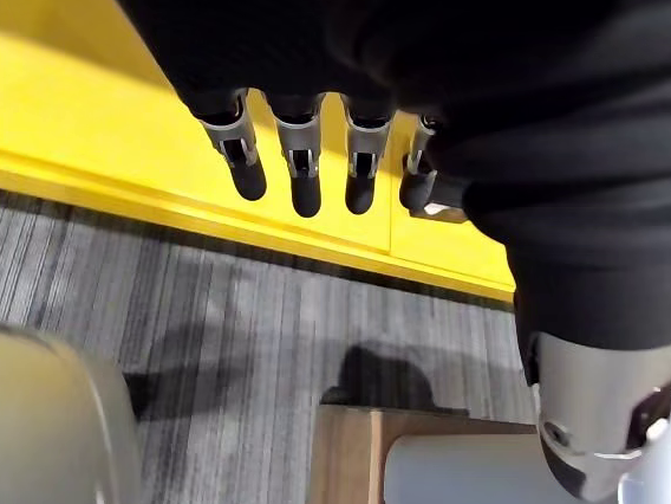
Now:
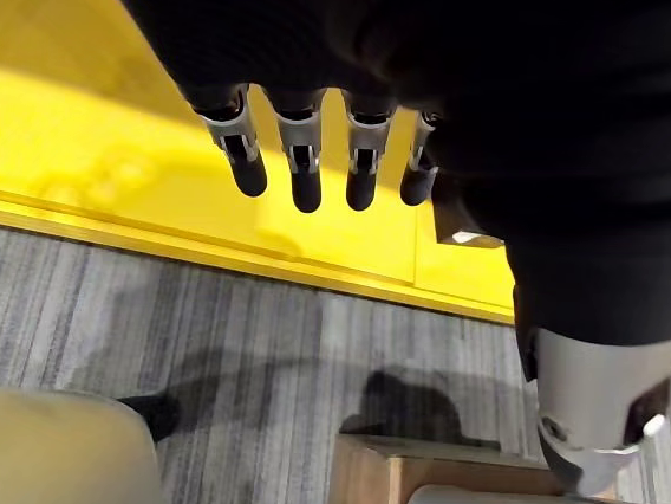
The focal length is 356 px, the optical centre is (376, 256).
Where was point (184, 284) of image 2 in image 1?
[165, 260]
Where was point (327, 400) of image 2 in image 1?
[308, 373]
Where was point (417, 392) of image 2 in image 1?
[392, 365]
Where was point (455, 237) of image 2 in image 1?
[426, 209]
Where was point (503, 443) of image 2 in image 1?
[471, 410]
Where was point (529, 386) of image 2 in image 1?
[495, 359]
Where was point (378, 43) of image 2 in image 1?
on the gripper
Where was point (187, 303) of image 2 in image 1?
[167, 279]
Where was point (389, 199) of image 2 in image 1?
hidden
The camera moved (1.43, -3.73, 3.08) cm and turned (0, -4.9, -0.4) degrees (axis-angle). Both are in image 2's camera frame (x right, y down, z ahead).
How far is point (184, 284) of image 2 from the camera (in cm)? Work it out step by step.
Same point in image 1: (165, 260)
Lens distortion: small
Corrected for the turn = (165, 260) rotated by (0, 4.9, 0.4) degrees = (204, 259)
Disparity in y = 259 - 284 = -25 px
Pixels from centre = 259 - 256 = 3 px
Depth = (focal length × move down - pixels from centre × move ahead) / disparity = (356 × (-3.73) - 3 × 3.08) / (-25) = (-1327.88 - 9.24) / (-25) = -1337.12 / (-25) = 53.5 cm
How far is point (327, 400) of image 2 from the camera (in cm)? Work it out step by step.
Same point in image 1: (308, 373)
Lens distortion: small
Corrected for the turn = (308, 373) rotated by (0, 4.9, 0.4) degrees = (338, 371)
Disparity in y = 371 - 400 = -29 px
Pixels from centre = 371 - 256 = 115 px
Depth = (focal length × move down - pixels from centre × move ahead) / disparity = (356 × (-3.73) - 115 × 3.08) / (-29) = (-1327.88 - 354.2) / (-29) = -1682.08 / (-29) = 58.0 cm
